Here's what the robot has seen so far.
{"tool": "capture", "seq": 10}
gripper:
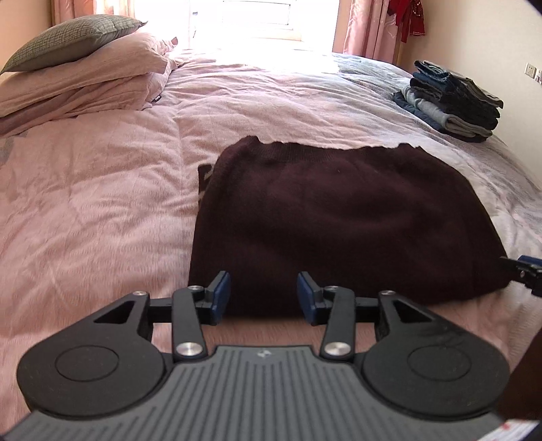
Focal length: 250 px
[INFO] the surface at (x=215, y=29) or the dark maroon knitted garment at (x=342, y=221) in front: dark maroon knitted garment at (x=342, y=221)
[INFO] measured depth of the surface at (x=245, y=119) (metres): 0.471
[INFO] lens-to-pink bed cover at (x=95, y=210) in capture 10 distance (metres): 0.262
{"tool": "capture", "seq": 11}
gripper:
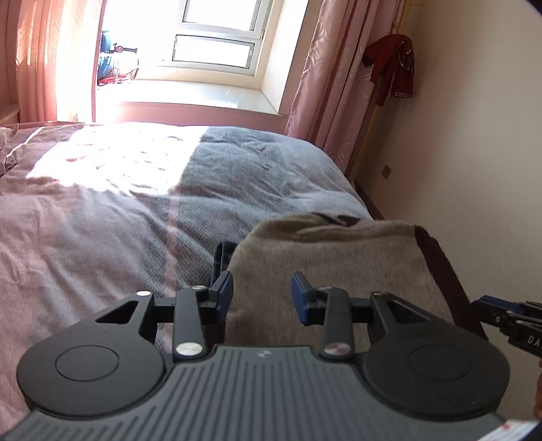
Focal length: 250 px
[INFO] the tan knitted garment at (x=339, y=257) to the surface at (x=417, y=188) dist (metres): 1.427
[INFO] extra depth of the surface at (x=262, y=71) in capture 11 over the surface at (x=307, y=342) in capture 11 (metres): 1.775
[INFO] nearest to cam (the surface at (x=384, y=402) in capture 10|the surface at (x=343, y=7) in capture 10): surface at (x=384, y=402) in capture 10
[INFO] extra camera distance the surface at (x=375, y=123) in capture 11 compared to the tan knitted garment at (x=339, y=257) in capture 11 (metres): 1.368
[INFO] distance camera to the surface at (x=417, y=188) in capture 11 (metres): 1.357
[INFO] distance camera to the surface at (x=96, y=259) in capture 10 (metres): 0.210
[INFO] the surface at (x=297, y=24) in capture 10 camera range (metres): 2.043
